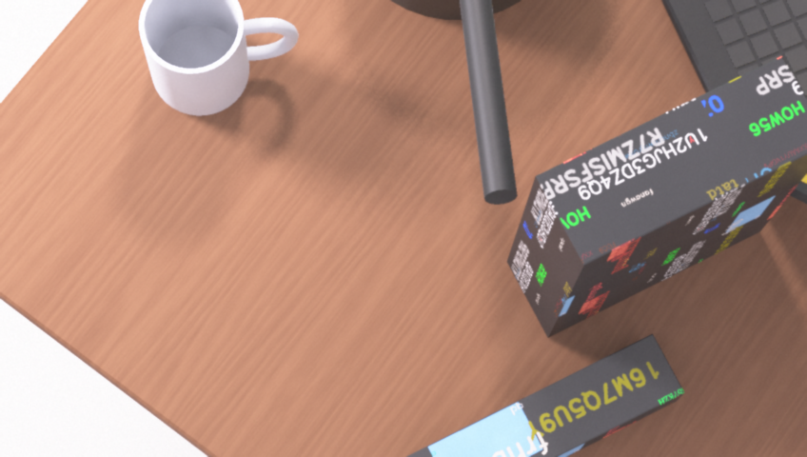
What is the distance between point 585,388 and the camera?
1334mm

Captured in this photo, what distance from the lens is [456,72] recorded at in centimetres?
142.7

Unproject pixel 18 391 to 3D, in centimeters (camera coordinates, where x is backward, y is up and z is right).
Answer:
(-208.7, -17.3, -40.8)

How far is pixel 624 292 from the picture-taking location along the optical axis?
1356mm

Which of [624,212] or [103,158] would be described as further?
[103,158]

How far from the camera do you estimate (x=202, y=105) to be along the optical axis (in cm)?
139.1

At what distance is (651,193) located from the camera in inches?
46.62

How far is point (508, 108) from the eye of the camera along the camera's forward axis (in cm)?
142.2

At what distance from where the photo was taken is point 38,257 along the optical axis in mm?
1382

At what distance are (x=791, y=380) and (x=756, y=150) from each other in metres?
0.25

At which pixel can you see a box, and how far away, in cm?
(660, 197), 118.4 cm

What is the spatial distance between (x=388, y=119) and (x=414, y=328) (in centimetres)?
15.5

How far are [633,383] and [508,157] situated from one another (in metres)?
0.18

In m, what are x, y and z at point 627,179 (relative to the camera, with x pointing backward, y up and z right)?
(-1.186, 0.030, 0.135)

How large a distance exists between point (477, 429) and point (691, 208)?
239 mm

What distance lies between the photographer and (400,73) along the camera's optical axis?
142.6 cm

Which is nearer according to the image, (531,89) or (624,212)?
(624,212)

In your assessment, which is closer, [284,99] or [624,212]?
[624,212]
